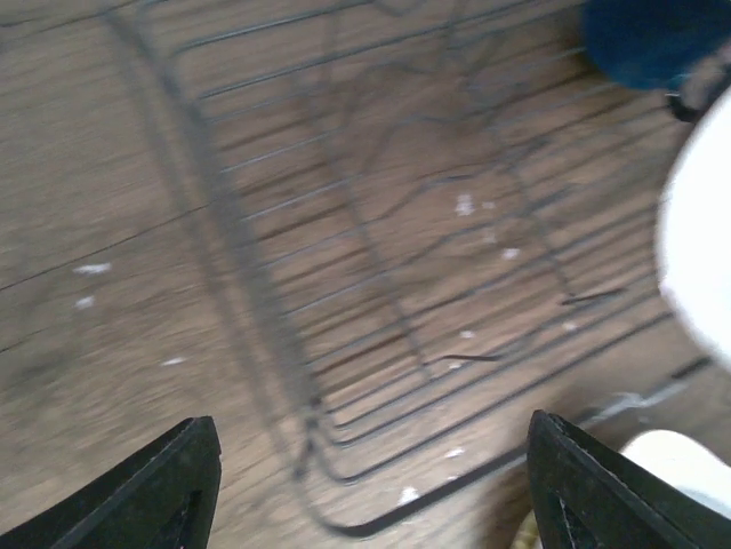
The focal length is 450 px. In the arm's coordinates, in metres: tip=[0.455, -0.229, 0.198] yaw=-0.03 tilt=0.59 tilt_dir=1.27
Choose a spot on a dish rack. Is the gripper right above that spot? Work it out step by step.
Dish rack: pixel (430, 183)
Where the gripper would land: (319, 373)
Gap right in the picture ≈ 0.073 m
Gap up in the picture ≈ 0.124 m
Picture right, in the arm's axes = (cos(yaw), sin(yaw)) = (cos(-0.03), sin(-0.03)) = (1.000, -0.030)
Picture up, in the arm's axes = (-sin(yaw), cos(yaw)) = (0.030, 1.000)
Move = gap right * picture right + gap up * picture up = 0.073 * (1.000, -0.030) + 0.124 * (0.030, 1.000) = (0.077, 0.122) m
New position = tip + move = (0.455, -0.229) + (0.077, 0.122) = (0.532, -0.107) m
Distance to move = sqrt(0.077^2 + 0.122^2) = 0.144 m
Lined up (within 0.02 m)? 0.144 >= 0.02, so no
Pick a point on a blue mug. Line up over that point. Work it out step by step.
Blue mug: pixel (645, 42)
Where the gripper would land: (319, 373)
Gap right in the picture ≈ 0.196 m
Gap up in the picture ≈ 0.201 m
Picture right, in the arm's axes = (cos(yaw), sin(yaw)) = (cos(-0.03), sin(-0.03)) = (1.000, -0.030)
Picture up, in the arm's axes = (-sin(yaw), cos(yaw)) = (0.030, 1.000)
Move = gap right * picture right + gap up * picture up = 0.196 * (1.000, -0.030) + 0.201 * (0.030, 1.000) = (0.202, 0.195) m
New position = tip + move = (0.455, -0.229) + (0.202, 0.195) = (0.657, -0.034) m
Distance to move = sqrt(0.202^2 + 0.195^2) = 0.281 m
Lined up before moving (within 0.02 m)? 0.281 >= 0.02, so no
